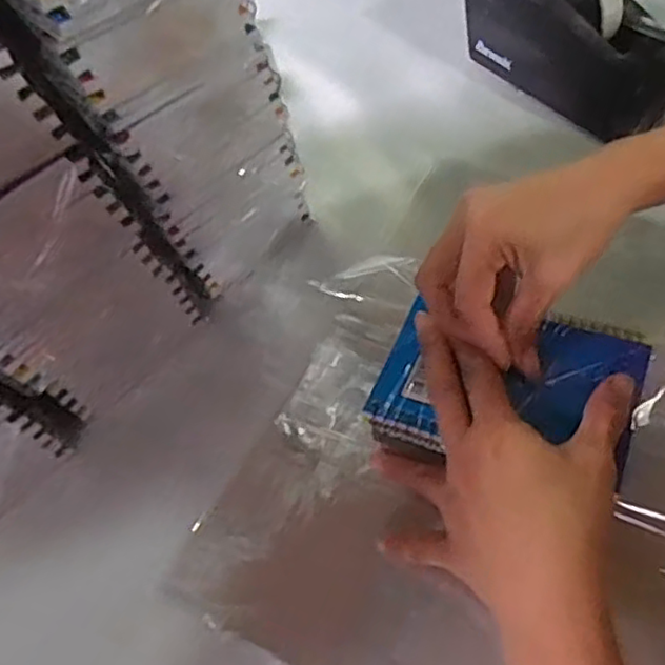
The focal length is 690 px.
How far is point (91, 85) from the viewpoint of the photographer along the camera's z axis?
314 millimetres

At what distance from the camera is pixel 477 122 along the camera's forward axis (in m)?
0.520

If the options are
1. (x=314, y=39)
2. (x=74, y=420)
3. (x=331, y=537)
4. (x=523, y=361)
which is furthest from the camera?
(x=314, y=39)

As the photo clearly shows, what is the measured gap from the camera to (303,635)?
36.9cm

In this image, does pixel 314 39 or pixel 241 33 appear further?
pixel 314 39

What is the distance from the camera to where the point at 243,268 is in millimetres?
480

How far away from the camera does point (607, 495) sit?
0.280m

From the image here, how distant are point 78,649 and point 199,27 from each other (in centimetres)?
30.5

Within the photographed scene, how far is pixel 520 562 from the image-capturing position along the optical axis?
266mm

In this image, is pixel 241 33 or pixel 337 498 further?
pixel 337 498

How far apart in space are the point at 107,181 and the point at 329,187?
0.659 ft

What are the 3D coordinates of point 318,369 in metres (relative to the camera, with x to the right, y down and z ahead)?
(-0.003, 0.020, 0.452)

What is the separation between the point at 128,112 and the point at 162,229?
87mm

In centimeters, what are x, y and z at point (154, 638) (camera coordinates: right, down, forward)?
(-7.8, 14.4, 38.9)

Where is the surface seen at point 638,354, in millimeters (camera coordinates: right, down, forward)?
(159, 11, 334)

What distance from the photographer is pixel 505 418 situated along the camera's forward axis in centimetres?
31.4

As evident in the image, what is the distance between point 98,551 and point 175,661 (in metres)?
0.076

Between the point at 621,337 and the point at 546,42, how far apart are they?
250mm

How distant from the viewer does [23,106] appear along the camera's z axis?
1.021 ft

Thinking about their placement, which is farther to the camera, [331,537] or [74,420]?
[74,420]

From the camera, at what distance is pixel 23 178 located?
0.328 m

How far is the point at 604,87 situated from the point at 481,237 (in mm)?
230

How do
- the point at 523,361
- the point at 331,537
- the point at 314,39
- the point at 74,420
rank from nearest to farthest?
the point at 523,361, the point at 331,537, the point at 74,420, the point at 314,39
